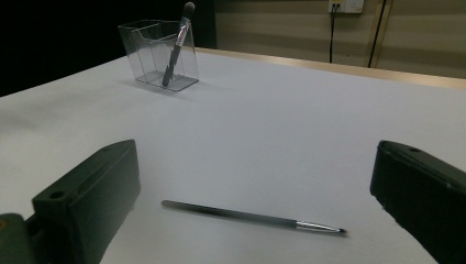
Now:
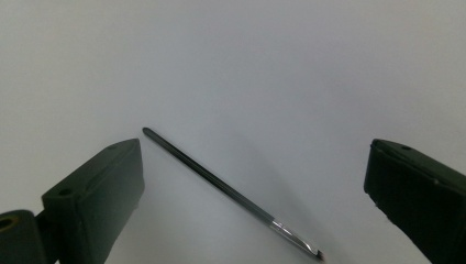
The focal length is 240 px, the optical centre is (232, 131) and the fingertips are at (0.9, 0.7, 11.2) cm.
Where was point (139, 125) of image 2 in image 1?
[158, 200]
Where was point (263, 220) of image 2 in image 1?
[286, 226]
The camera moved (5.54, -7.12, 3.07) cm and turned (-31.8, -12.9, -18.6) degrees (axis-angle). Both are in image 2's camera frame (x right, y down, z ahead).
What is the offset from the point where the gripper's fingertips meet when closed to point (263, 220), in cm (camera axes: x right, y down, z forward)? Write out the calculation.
Same point in image 1: (286, 226)
Lens distortion: small
Without the rotation = (286, 226) rotated by (31.8, 12.9, 18.6) degrees = (328, 112)
Parallax in y = 112 − 220 = -108 px
Pixels from centre = 112 − 131 = -19 px
Depth = (focal length × move down − pixels from centre × move ahead) ÷ parallax = (240 × (-7.12) − (-19) × 3.07) ÷ (-108) = (-1708.8 − (-58.33)) ÷ (-108) = -1650.47 ÷ (-108) = 15.3 cm
Right of the camera = (x − centre x) × depth ÷ focal length = (263 − 232) × 15.3 ÷ 240 = 2.0 cm
Down from the camera = (y − centre y) × depth ÷ focal length = (220 − 131) × 15.3 ÷ 240 = 5.7 cm
From the fingertips = (right, down, depth) − fingertips = (2.0, 5.7, 15.3) − (0.9, 0.7, 11.2) = (1.1, 5.0, 4.1) cm
Between the fingers? no
